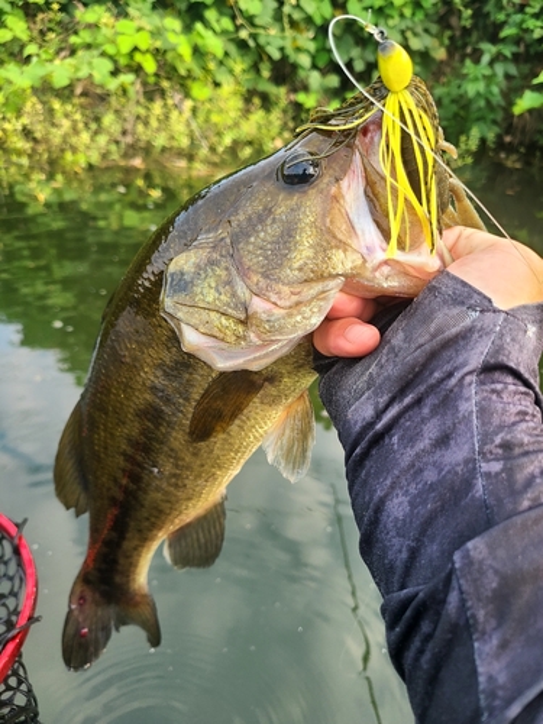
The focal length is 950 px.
**Question:** What would the lure measure tip to tip?
**Answer:** about 11.0 cm

